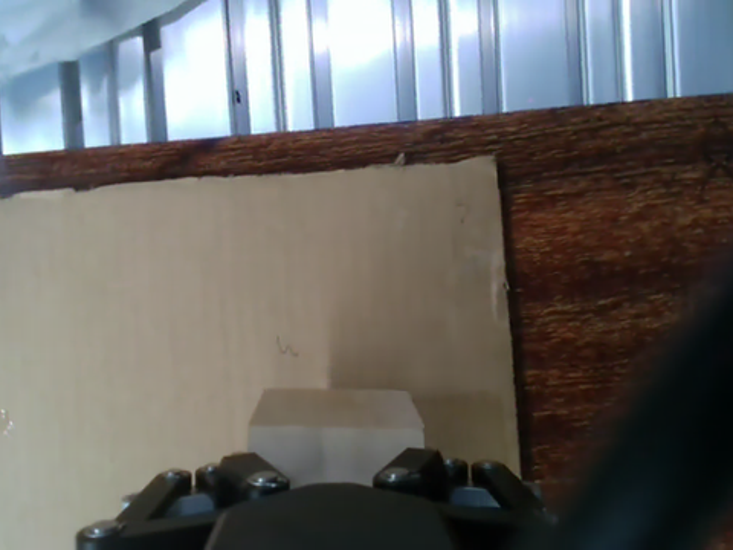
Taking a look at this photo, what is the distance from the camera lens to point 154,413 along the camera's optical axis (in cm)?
32.0

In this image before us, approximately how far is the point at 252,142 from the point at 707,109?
0.211 meters

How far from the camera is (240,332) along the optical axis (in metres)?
0.319

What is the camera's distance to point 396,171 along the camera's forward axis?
31.9 centimetres

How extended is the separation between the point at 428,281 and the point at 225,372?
103mm

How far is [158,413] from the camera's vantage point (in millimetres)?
320

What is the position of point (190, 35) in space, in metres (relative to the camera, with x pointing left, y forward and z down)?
(0.084, 0.324, -0.113)

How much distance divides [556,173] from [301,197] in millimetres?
119

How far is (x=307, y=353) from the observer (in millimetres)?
319

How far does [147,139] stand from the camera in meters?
0.325

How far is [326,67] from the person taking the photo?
1.065ft

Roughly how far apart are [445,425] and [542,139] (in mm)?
140

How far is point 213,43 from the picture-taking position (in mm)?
324

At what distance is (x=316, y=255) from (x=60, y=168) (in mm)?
129

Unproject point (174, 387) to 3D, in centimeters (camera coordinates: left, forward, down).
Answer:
(8.9, 31.9, 5.2)

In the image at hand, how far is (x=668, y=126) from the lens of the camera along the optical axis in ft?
1.064

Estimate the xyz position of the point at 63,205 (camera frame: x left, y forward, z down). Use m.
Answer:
(0.141, 0.318, -0.032)

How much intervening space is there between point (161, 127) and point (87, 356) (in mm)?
113
